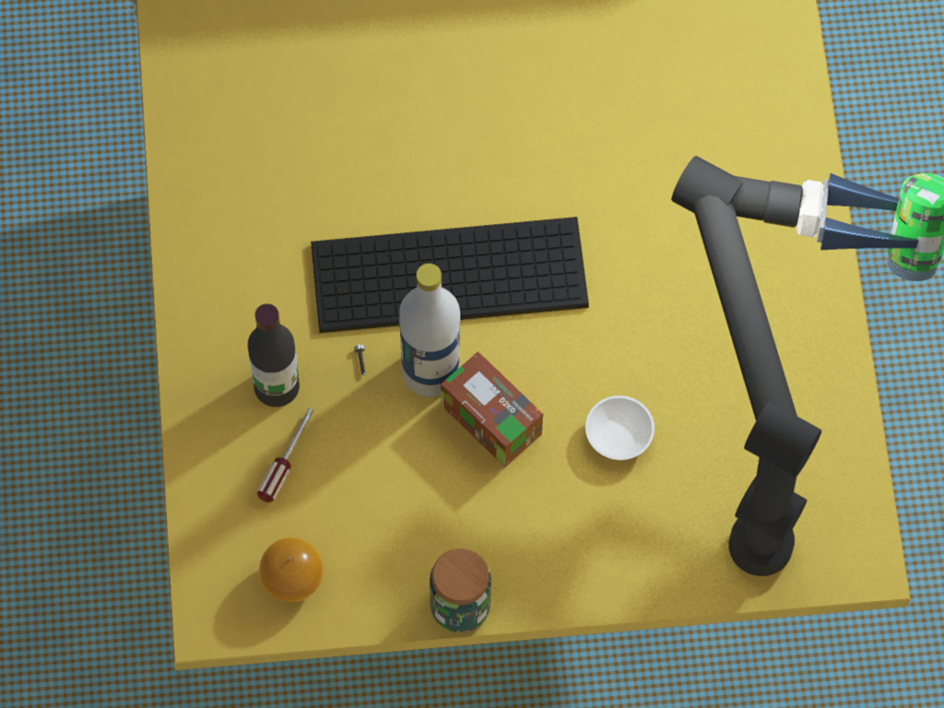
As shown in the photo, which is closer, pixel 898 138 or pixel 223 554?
pixel 223 554

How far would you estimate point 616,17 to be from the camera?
13.985 ft

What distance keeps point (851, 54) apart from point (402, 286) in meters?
1.28

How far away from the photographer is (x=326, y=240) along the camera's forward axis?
4.11 m

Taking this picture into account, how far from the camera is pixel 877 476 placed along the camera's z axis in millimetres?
3998

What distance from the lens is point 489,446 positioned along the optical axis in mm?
3991

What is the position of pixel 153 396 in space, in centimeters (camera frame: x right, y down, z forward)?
(-49.7, 6.7, 482.2)

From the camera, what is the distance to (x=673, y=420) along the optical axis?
4.03 metres

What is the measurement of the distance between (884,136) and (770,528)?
4.476ft

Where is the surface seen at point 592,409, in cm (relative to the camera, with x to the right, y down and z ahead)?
(15.6, 7.2, 399.9)

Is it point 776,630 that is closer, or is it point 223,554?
point 223,554

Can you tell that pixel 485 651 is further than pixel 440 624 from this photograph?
Yes

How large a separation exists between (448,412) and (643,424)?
255 mm

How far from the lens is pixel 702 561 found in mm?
3951

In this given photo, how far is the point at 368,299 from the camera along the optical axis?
4.07 meters

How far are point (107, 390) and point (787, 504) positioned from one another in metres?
1.45

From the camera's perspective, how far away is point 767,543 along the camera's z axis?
152.61 inches

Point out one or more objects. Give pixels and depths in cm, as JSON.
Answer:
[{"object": "bowl", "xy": [619, 428], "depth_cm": 401.8}, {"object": "screwdriver", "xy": [280, 466], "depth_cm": 397.3}]
